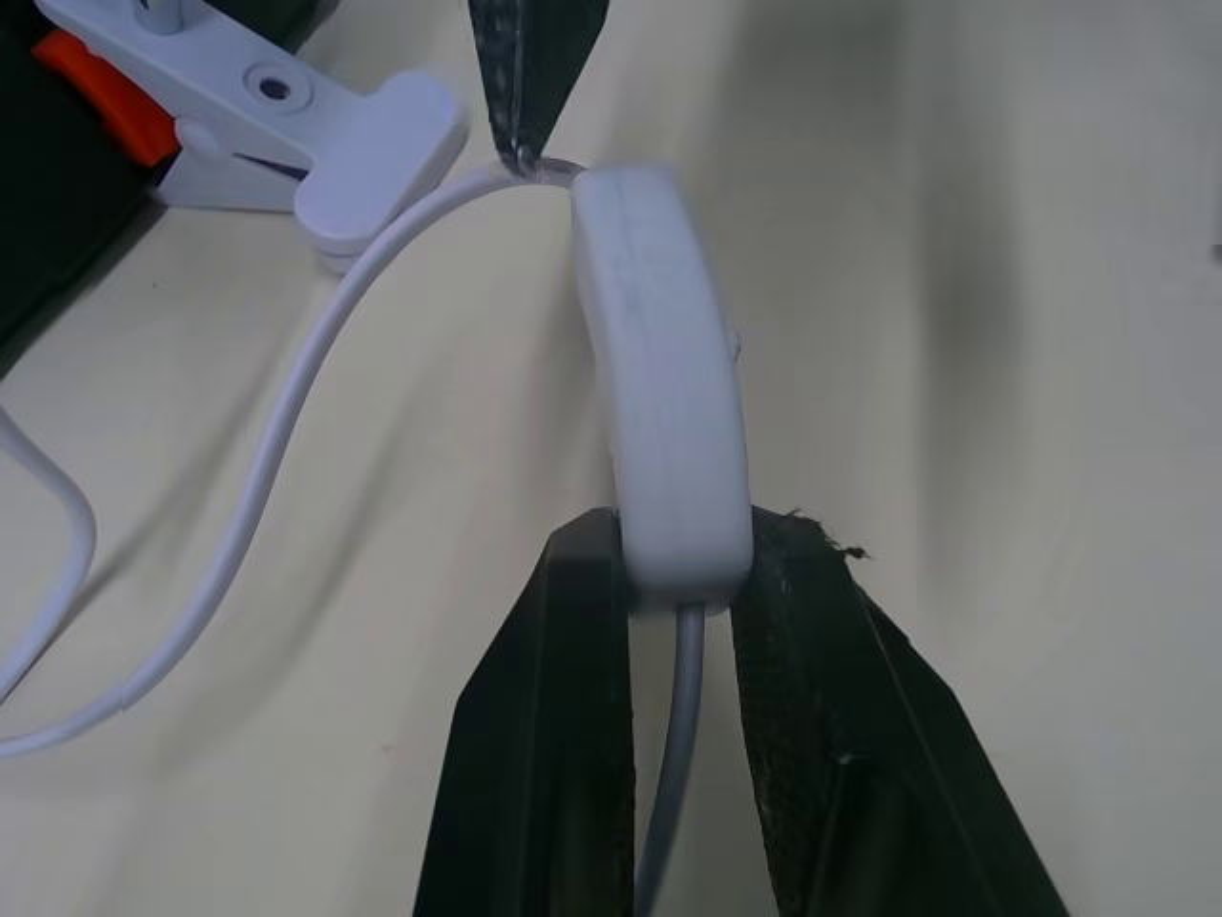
Query: What does the small white plastic inline switch at (663, 342) measure lengthwise?
Result: Roughly 0.052 meters.
Query: Judging by the image, how wide do you think the small white plastic inline switch at (663, 342) is?
Result: Roughly 0.014 meters.
Query: Estimate depth: the small white plastic inline switch at (663, 342).
Result: Roughly 0.079 meters.
